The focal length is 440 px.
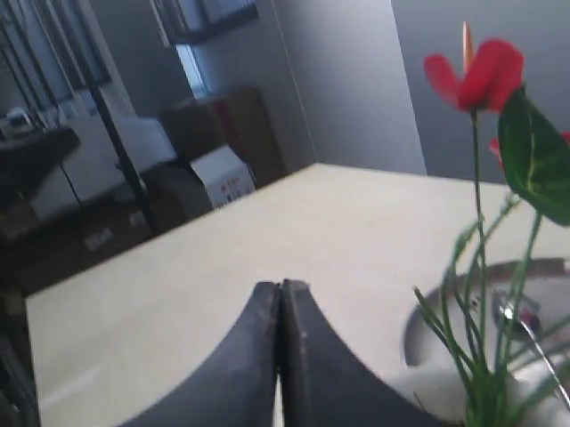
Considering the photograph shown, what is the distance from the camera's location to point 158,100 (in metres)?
2.32

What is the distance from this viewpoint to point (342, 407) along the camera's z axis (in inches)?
2.47

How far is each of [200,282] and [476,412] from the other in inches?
22.04

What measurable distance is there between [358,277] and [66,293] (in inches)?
24.64

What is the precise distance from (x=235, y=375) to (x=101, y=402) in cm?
54.7

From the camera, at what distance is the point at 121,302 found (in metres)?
0.78

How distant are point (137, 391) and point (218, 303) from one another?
17.6cm

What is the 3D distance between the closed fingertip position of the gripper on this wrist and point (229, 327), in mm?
506

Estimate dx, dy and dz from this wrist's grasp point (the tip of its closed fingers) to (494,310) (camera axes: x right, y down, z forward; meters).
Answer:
(0.223, 0.091, 0.347)

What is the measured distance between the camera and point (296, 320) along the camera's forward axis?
9.2 centimetres

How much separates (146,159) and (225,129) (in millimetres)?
423

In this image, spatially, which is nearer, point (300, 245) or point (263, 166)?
point (300, 245)

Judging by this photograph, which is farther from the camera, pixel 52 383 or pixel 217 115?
pixel 217 115

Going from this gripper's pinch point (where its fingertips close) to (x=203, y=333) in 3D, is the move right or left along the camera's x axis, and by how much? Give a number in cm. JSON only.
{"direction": "left", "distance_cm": 11.0}

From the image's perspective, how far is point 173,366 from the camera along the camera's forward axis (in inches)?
21.86

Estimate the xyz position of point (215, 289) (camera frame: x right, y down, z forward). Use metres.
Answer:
(-0.113, 0.156, 0.721)

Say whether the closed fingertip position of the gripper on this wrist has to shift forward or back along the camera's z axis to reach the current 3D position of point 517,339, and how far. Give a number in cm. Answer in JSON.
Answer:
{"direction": "forward", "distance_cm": 29.5}

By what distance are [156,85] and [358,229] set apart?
182.9 centimetres

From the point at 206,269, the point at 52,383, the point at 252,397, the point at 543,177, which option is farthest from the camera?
the point at 206,269

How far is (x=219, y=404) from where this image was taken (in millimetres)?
64

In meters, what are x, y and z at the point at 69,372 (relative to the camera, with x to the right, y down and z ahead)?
(-0.296, 0.245, 0.612)

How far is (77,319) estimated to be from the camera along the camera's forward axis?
76.8 cm

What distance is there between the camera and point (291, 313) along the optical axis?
0.313ft

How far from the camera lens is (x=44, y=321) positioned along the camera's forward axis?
31.68 inches

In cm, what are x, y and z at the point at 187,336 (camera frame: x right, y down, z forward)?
(-13.3, 19.6, 61.0)

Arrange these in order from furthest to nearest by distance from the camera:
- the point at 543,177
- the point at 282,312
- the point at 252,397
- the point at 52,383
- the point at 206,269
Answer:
the point at 206,269, the point at 52,383, the point at 543,177, the point at 282,312, the point at 252,397

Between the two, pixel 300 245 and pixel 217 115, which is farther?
pixel 217 115
